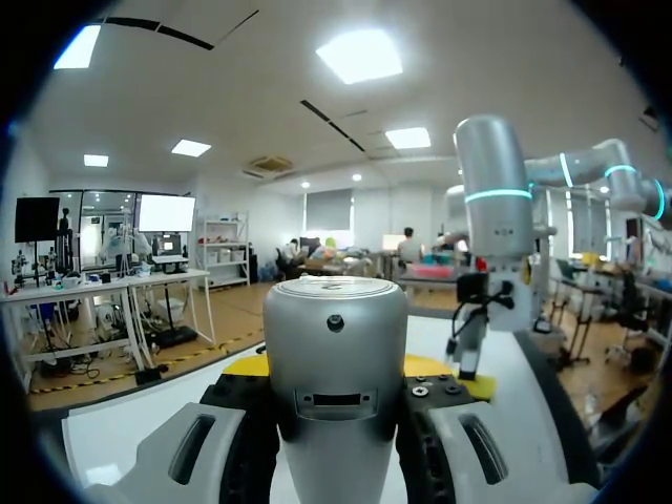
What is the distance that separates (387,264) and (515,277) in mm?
4981

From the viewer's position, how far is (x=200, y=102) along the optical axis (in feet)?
5.53

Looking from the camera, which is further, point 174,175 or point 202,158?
point 174,175

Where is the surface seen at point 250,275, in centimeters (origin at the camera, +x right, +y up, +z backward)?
(-221.4, -38.7, -511.1)

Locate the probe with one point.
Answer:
[333,345]

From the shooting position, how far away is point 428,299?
135.90 inches

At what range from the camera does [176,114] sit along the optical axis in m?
1.76

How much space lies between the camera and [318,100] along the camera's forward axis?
2.06 m

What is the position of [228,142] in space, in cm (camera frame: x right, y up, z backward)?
(-180.3, 187.9, -286.5)

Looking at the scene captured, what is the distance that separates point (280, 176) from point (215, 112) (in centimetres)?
295.4

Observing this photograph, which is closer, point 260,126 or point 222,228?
point 260,126

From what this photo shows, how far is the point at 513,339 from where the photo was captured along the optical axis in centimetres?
43.3

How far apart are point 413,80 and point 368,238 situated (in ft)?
13.03

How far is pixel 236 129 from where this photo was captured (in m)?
2.54

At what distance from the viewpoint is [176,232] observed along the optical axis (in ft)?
5.89

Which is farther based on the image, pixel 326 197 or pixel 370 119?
pixel 326 197

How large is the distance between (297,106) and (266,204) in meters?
3.65

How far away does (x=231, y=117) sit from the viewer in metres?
2.19
